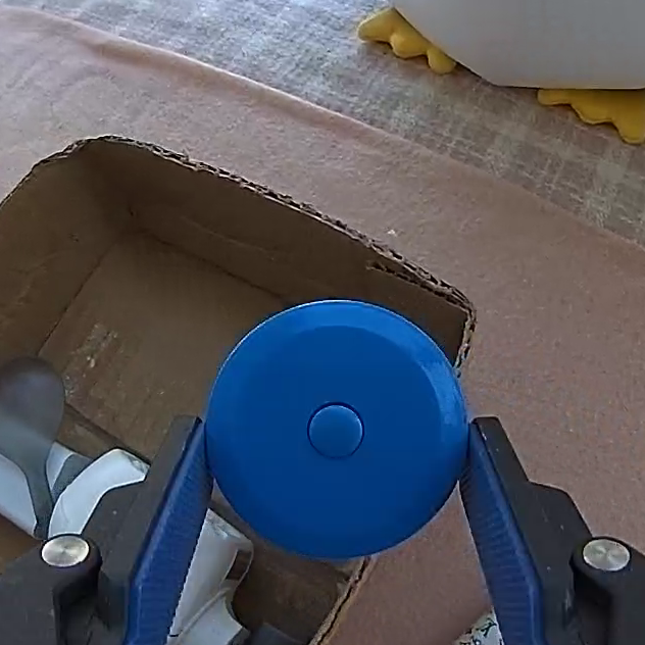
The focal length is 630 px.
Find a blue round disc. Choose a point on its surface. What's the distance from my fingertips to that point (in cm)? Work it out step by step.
Where the fingertips would meet: at (339, 443), depth ≈ 12.9 cm
Blue round disc: at (333, 414), depth ≈ 11.1 cm
Ahead = object depth − fingertip depth = 11.1 − 12.9 = -1.8 cm
Right of the fingertips ≈ -0.1 cm
Down from the fingertips ≈ -1.1 cm
Straight-line distance = √(ahead² + right² + down²) = √((-1.8)² + (-0.1)² + (-1.1)²) = 2.1 cm
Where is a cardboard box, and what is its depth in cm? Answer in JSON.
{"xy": [129, 262], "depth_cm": 25.6}
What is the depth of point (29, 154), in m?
0.307
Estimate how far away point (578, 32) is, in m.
0.238
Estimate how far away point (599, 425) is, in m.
0.206
